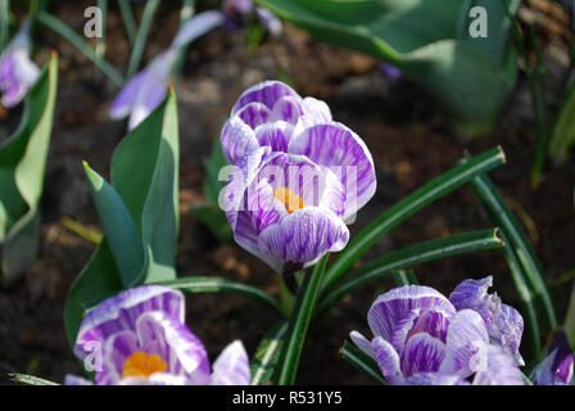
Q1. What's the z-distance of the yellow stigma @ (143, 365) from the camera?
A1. That's 33.6 cm.

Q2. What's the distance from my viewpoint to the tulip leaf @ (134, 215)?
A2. Close to 43.1 cm.

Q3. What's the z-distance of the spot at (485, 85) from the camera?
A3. That's 54.7 cm.

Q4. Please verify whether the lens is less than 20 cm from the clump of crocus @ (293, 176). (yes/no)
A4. No

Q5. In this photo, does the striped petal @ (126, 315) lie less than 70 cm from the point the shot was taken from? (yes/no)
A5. Yes

